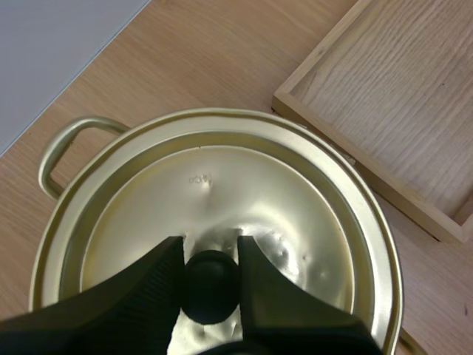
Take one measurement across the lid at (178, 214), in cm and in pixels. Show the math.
Real size ≈ 16.1 cm
Endpoints: (59, 200), (392, 240)
Apparent size = √((392 - 59)² + (240 - 200)²) = 335 px
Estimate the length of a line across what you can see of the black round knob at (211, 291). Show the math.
Real size ≈ 2.7 cm
Endpoints: (208, 323), (215, 251)
Apparent size = √((215 - 208)² + (323 - 251)²) = 72 px
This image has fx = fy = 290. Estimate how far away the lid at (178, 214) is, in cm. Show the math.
Depth = focal length × real size / apparent size = 290 × 16.1 / 335 = 13.9 cm
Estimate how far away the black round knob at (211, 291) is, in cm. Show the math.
Depth = focal length × real size / apparent size = 290 × 2.7 / 72 = 10.9 cm
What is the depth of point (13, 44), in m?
0.257
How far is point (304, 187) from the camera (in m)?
0.145
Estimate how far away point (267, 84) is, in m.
0.234
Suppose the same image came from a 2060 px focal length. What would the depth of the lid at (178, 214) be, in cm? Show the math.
Depth = focal length × real size / apparent size = 2060 × 16.1 / 335 = 99.0 cm
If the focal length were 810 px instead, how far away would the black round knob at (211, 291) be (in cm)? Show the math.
Depth = focal length × real size / apparent size = 810 × 2.7 / 72 = 30.4 cm
